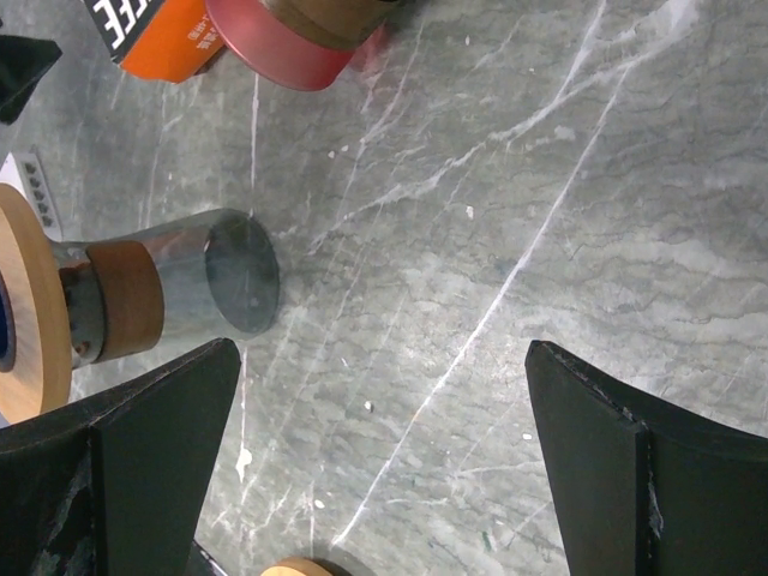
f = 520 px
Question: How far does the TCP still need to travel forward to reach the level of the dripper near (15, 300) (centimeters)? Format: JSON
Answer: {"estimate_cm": 5.7}

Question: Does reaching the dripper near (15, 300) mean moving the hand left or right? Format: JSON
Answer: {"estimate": "left"}

